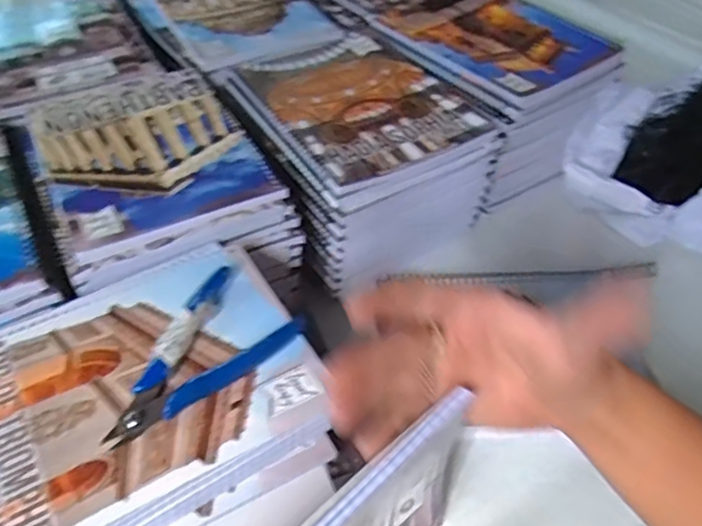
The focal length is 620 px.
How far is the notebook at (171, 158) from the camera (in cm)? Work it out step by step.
Edge pixels: (69, 261), (286, 190)
Physical span ≈ 17.4 cm
Span in pixels = √((286 - 69)² + (261 - 190)²) = 228 px
Depth = focal length × physical span / span in pixels = 620 × 17.4 / 228 = 47.3 cm
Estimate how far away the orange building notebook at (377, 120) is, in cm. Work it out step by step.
Edge pixels: (221, 74), (498, 147)
Physical span ≈ 24.0 cm
Span in pixels = √((498 - 221)² + (147 - 74)²) = 286 px
Depth = focal length × physical span / span in pixels = 620 × 24.0 / 286 = 52.0 cm
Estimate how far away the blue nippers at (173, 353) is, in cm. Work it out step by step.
Edge pixels: (102, 445), (303, 320)
Physical span ≈ 13.2 cm
Span in pixels = √((303 - 102)² + (445 - 320)²) = 237 px
Depth = focal length × physical span / span in pixels = 620 × 13.2 / 237 = 34.5 cm
